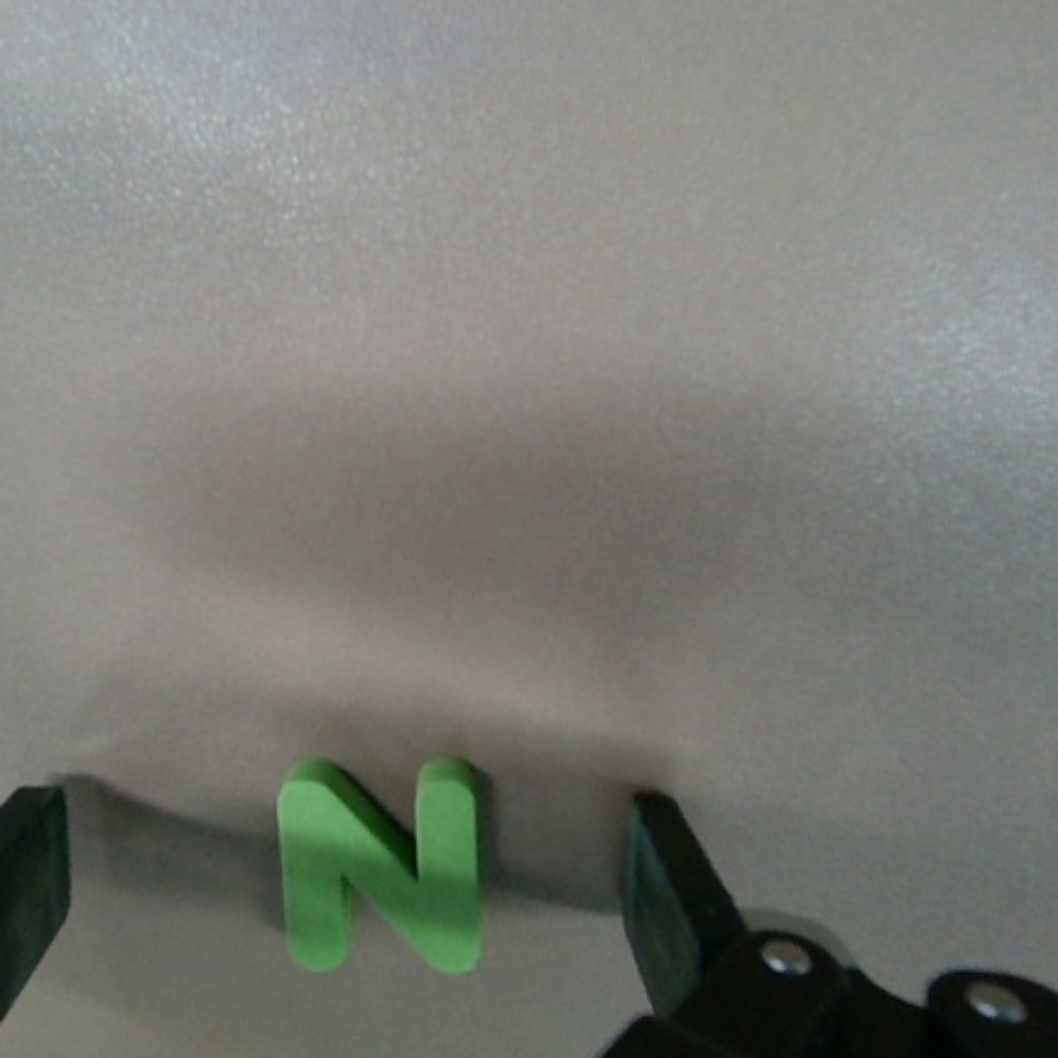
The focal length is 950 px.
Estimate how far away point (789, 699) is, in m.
0.141
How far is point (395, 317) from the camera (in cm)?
13.4
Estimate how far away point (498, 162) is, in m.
0.129
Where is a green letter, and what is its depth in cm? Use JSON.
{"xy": [341, 843], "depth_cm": 14.1}
